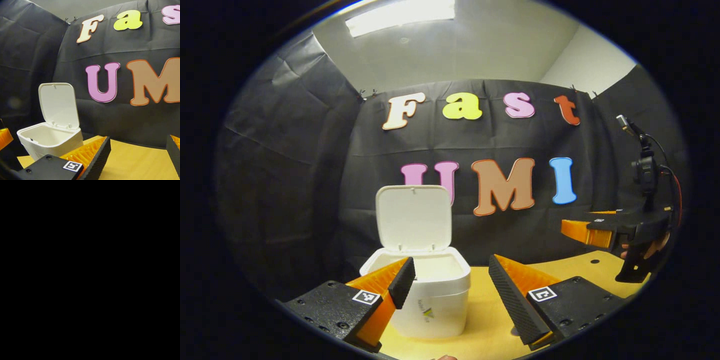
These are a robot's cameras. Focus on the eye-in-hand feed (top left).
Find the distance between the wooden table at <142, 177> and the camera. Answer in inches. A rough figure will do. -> ~13in
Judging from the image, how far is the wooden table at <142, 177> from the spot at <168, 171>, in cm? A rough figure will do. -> ~13cm
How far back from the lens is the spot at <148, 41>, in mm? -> ~669mm
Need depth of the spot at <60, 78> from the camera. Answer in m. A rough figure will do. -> ~1.25m
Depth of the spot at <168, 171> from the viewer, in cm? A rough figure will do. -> ~31cm
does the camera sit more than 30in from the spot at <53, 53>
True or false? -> true
